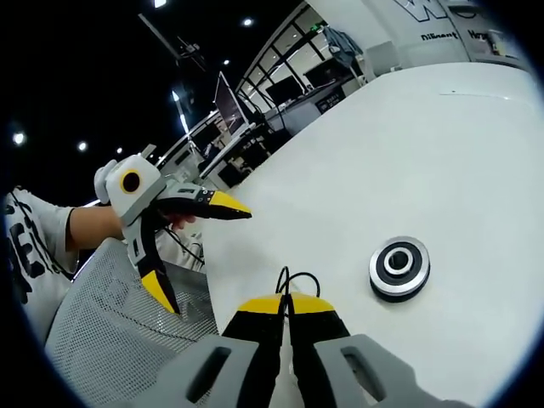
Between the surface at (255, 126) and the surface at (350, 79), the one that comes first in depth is the surface at (255, 126).
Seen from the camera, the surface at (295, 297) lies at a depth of 3.8 inches.
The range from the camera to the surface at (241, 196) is 17.6 inches.
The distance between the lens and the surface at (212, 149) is 134.0 inches.
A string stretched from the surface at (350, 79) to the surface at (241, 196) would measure 86.6 inches.
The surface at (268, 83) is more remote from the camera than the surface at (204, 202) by 134.9 inches.
